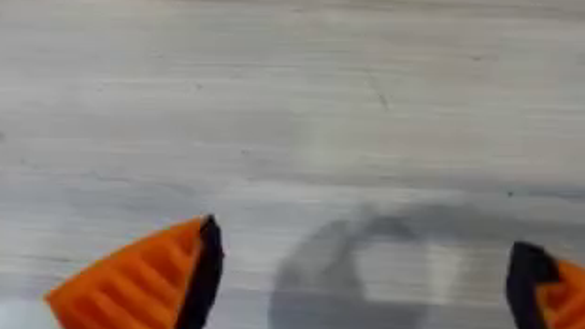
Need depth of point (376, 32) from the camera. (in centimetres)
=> 34.7 centimetres.
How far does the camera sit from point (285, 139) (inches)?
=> 13.7 inches.
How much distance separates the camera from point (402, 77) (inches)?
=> 13.5 inches.
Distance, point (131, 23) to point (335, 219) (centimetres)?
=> 14.5 centimetres.
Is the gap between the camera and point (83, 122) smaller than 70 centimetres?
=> Yes.
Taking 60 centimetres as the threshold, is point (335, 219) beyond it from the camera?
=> No.
